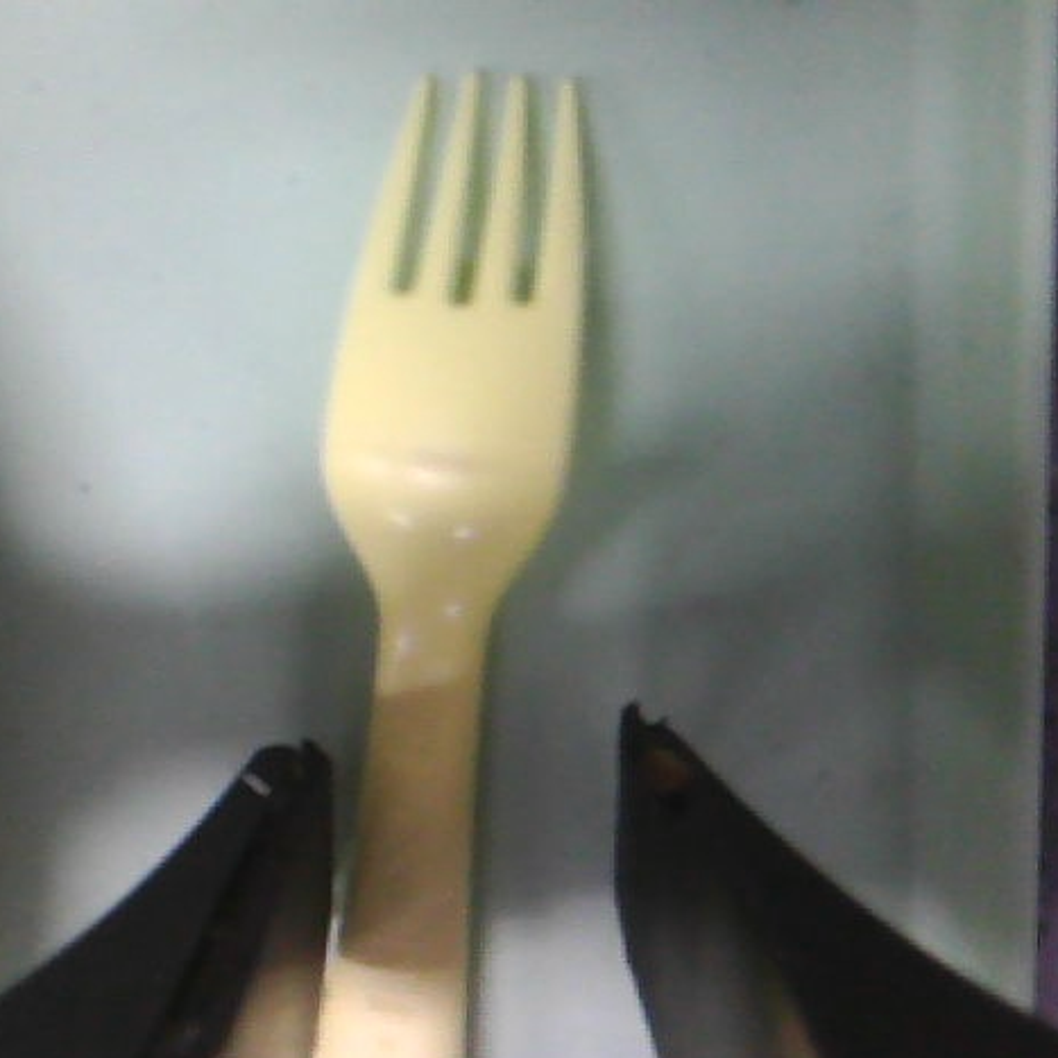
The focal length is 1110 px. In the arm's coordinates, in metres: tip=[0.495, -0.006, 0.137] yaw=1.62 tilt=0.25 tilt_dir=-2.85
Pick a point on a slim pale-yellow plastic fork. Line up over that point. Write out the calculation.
Slim pale-yellow plastic fork: pixel (451, 569)
Spot straight below the gripper: (479, 801)
Gap right in the picture ≈ -0.003 m
Gap up in the picture ≈ 0.026 m
Picture right, in the arm's axes = (cos(yaw), sin(yaw)) = (cos(1.62), sin(1.62)) = (-0.049, 0.999)
Picture up, in the arm's axes = (-sin(yaw), cos(yaw)) = (-0.999, -0.049)
Move = gap right * picture right + gap up * picture up = -0.003 * (-0.049, 0.999) + 0.026 * (-0.999, -0.049) = (-0.026, -0.004) m
Goal = tip + move = (0.495, -0.006) + (-0.026, -0.004) = (0.469, -0.010) m
Distance to move = sqrt((-0.026)^2 + (-0.004)^2) = 0.026 m
Lined up before the move (within 0.02 m)? 0.026 >= 0.02, so no
